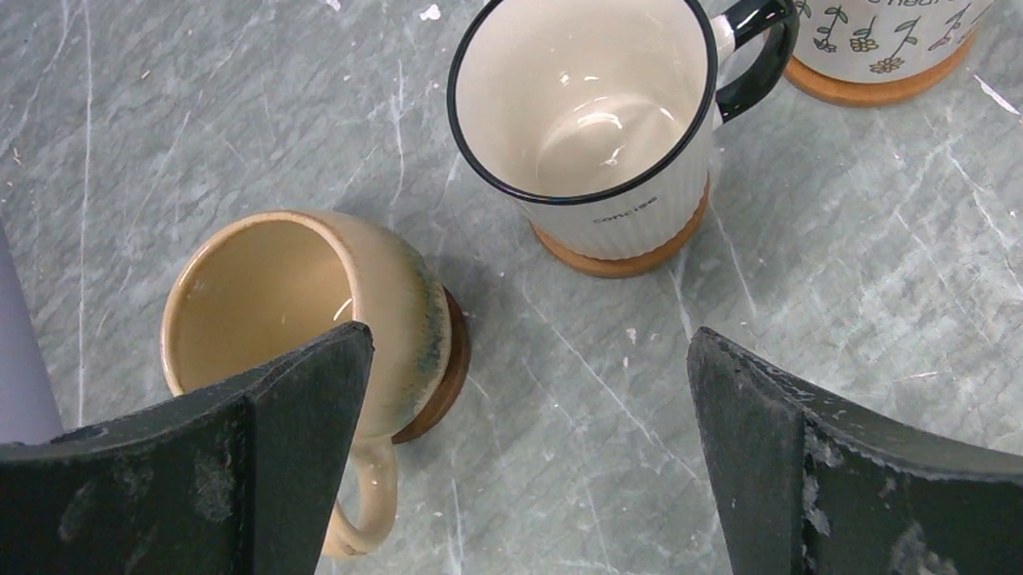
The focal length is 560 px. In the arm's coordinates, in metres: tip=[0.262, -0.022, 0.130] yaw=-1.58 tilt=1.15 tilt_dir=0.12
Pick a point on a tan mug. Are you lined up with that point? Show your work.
Tan mug: at (299, 316)
Going straight down, the gripper lands at: (603, 366)
Gap right in the picture ≈ -0.137 m
Gap up in the picture ≈ 0.021 m
Picture right, in the arm's axes = (cos(yaw), sin(yaw)) = (cos(-1.58), sin(-1.58)) = (-0.009, -1.000)
Picture up, in the arm's axes = (-sin(yaw), cos(yaw)) = (1.000, -0.009)
Move = gap right × picture right + gap up × picture up = -0.137 × (-0.009, -1.000) + 0.021 × (1.000, -0.009) = (0.022, 0.137) m
Goal = tip + move = (0.262, -0.022) + (0.022, 0.137) = (0.284, 0.115) m
Length of the move = √(0.022² + 0.137²) = 0.139 m
Lined up (within 0.02 m)? 0.139 ≥ 0.02, so no
